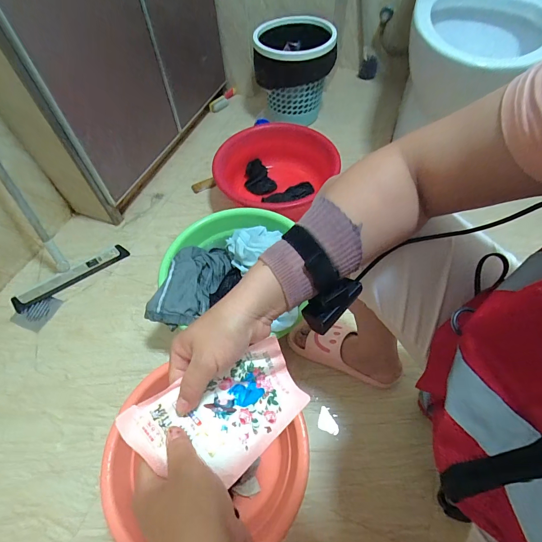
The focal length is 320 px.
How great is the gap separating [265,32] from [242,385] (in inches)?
44.30

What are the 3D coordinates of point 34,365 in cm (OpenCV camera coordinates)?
(-56.2, 22.3, 74.8)

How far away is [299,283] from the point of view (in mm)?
301

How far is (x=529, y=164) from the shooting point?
9.77 inches

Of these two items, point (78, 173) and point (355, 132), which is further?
point (355, 132)

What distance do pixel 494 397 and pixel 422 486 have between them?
0.442 metres

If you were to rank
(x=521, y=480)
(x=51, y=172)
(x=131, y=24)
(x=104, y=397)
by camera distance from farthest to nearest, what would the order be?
(x=51, y=172) → (x=131, y=24) → (x=104, y=397) → (x=521, y=480)

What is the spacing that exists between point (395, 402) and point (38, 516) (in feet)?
2.398

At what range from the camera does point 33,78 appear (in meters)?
0.629

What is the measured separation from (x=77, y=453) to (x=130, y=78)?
912 millimetres

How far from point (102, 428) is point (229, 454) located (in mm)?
518

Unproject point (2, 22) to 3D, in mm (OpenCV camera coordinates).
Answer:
(-471, -435, 556)

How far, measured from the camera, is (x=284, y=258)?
29.7 cm

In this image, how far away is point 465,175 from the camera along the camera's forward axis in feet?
0.965

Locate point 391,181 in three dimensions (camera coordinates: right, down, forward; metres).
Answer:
(0.117, -0.087, 0.308)

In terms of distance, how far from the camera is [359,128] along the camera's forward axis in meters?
1.229

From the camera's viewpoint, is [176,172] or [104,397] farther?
[176,172]

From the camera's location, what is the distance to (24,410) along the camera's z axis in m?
0.693

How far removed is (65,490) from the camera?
607mm

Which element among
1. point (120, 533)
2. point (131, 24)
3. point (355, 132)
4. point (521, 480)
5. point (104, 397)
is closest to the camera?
point (521, 480)

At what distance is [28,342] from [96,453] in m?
0.345

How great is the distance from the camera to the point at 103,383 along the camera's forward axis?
71.8 cm

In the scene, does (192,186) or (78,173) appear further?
(192,186)
